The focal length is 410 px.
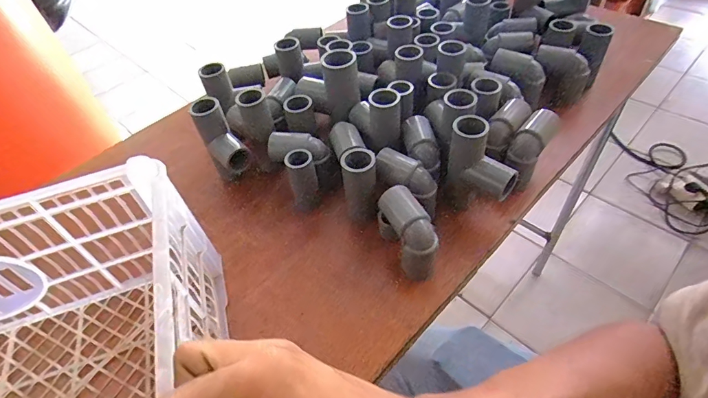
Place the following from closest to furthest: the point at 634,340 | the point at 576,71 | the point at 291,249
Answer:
the point at 634,340, the point at 291,249, the point at 576,71

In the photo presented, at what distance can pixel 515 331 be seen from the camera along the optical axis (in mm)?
1066

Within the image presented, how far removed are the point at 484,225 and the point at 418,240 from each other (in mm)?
98

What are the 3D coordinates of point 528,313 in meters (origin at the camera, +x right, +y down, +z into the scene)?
(0.465, 0.304, 1.079)

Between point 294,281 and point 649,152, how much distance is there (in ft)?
5.04

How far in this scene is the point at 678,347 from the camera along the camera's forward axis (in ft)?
0.89

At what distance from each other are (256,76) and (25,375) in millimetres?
415

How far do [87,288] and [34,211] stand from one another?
0.370 ft

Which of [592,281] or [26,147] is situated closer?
[26,147]

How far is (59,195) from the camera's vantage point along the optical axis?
1.040 ft

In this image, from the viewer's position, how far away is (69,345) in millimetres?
378

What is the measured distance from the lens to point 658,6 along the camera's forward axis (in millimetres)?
2097

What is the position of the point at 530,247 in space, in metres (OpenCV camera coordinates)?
(0.542, 0.149, 1.248)

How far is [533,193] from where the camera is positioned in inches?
17.27

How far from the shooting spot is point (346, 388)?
0.595 ft

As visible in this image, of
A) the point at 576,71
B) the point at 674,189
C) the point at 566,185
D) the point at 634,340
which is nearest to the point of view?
the point at 634,340

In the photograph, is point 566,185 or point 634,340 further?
point 566,185

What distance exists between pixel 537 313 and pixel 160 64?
6.995 ft

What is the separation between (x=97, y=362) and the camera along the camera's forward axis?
36.4 centimetres

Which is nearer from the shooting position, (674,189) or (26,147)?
(26,147)

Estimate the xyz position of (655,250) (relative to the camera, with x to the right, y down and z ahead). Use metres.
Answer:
(0.880, 0.152, 1.186)

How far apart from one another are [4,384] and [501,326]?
1.02 meters

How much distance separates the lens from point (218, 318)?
37.4cm
